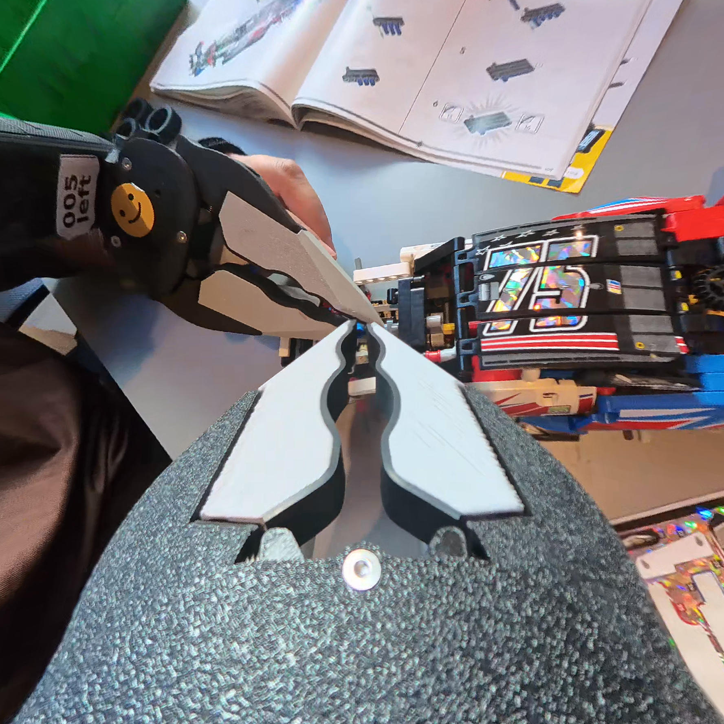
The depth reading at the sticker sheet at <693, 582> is 0.165 m.
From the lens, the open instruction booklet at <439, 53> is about 0.275 m away.
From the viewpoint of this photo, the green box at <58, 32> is 0.366 m away.
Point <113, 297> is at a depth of 0.367 m.
